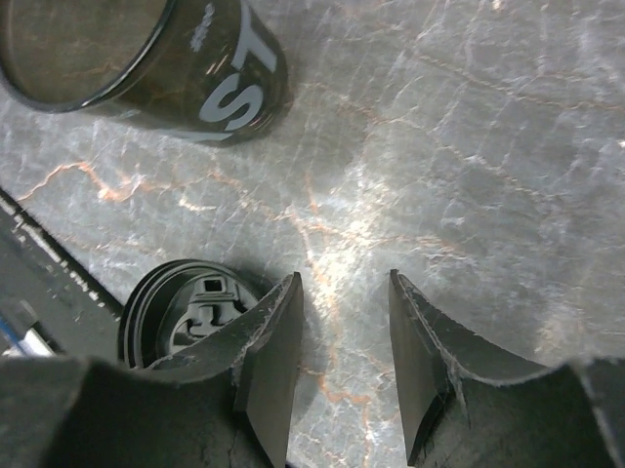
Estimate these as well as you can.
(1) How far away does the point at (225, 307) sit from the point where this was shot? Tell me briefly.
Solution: From where the picture was taken, the point at (225, 307) is about 0.207 metres away.
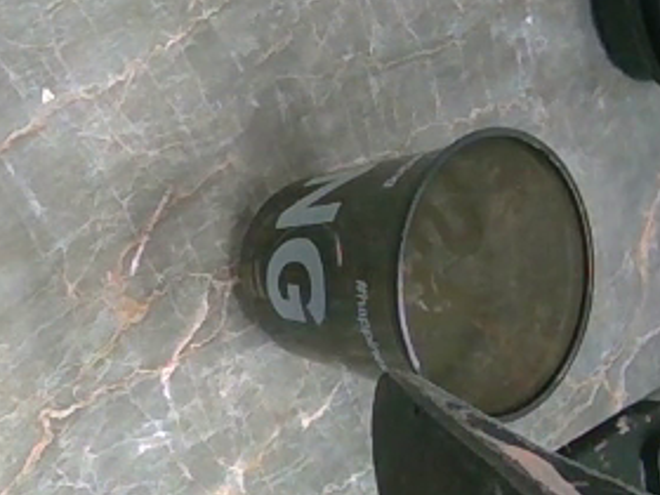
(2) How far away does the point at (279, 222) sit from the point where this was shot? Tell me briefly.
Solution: From where the picture was taken, the point at (279, 222) is about 0.358 metres away.
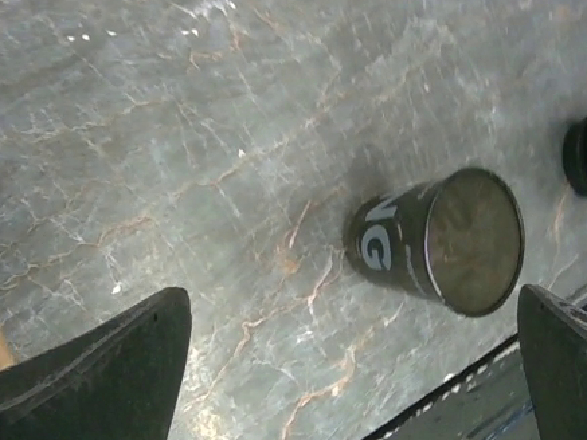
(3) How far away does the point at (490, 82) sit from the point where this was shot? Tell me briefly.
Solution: From where the picture was taken, the point at (490, 82) is about 0.480 metres away.
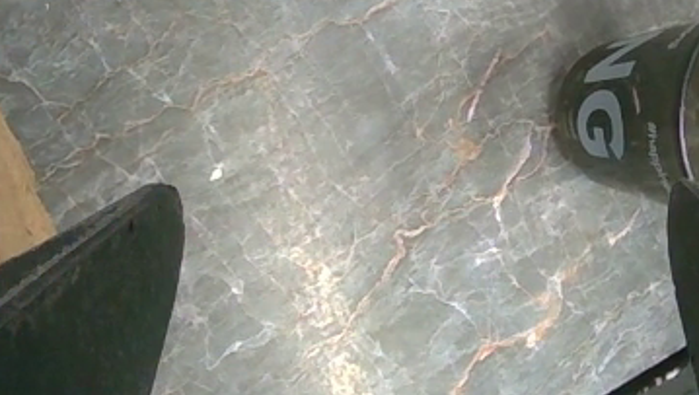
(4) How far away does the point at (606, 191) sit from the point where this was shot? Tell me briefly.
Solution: From where the picture was taken, the point at (606, 191) is about 0.388 metres away.
